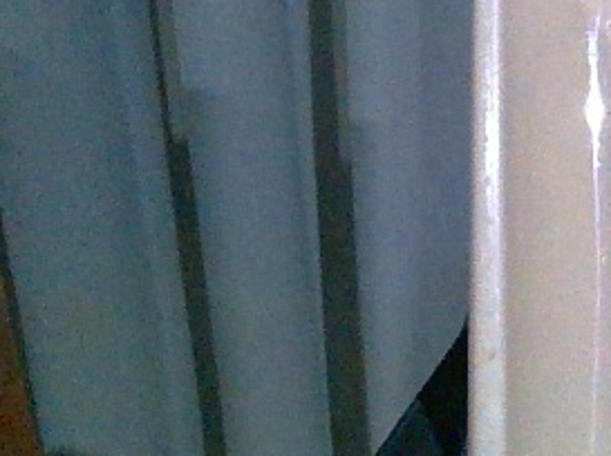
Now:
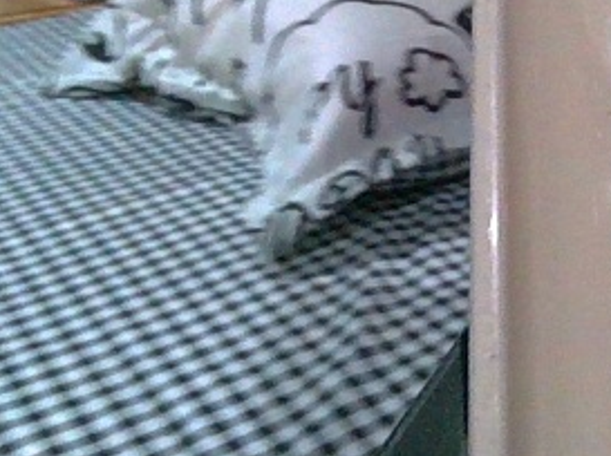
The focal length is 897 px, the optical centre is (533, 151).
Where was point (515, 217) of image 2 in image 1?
moved
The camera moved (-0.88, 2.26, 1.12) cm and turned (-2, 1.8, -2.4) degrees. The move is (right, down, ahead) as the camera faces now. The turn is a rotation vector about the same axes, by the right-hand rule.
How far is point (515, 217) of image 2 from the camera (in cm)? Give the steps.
Match in image 1: it moved, so can't triangulate
Estimated depth ≈ 8.6 cm
